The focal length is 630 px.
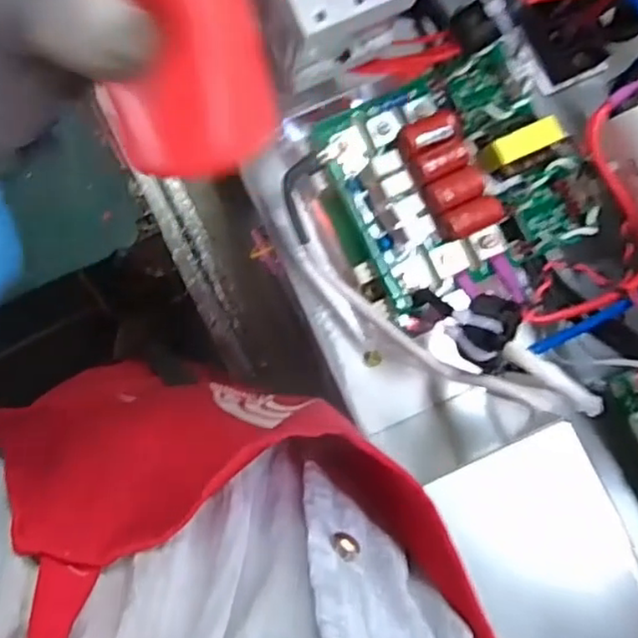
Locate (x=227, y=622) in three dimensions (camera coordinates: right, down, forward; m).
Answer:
(-0.029, 0.085, 0.197)

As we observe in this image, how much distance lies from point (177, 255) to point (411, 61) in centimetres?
37.7

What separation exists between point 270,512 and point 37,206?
0.430 metres

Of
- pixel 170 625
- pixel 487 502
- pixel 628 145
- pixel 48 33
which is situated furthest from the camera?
pixel 487 502

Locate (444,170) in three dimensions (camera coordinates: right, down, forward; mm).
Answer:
(63, -80, 334)

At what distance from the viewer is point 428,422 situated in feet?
1.245

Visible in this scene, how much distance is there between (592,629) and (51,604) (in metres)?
0.251

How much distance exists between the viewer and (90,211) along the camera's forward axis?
0.586 metres

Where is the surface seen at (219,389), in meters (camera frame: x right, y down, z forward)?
(-0.058, 0.037, 0.358)

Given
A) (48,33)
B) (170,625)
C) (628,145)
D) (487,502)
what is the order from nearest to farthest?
1. (48,33)
2. (170,625)
3. (628,145)
4. (487,502)

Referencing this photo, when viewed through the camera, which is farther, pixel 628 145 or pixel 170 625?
pixel 628 145

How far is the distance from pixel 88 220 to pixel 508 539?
471mm

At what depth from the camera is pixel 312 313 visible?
37.3 centimetres

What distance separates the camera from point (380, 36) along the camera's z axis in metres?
0.301

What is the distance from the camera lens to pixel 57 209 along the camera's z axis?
0.571 m

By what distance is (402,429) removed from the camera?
379 millimetres

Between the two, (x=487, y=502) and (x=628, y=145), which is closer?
(x=628, y=145)

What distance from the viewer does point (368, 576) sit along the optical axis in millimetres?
236

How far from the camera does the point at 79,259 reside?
1.936 ft

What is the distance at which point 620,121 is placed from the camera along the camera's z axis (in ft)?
1.028

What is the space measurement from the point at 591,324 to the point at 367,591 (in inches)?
7.62

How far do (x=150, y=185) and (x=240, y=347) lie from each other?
0.195 metres
